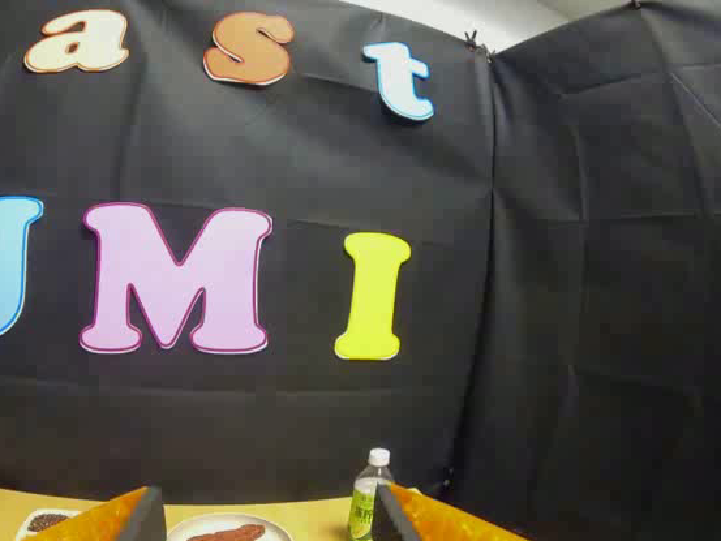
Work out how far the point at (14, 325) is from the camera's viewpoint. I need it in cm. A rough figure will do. Somewhere near 55 cm.
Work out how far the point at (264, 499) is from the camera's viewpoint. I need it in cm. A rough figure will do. Around 74 cm.
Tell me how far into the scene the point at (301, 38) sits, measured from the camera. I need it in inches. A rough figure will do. Its depth is about 34 in.
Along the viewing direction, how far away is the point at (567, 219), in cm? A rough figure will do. Maybe 91 cm.
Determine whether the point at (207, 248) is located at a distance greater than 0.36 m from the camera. yes
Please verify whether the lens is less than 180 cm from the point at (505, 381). yes
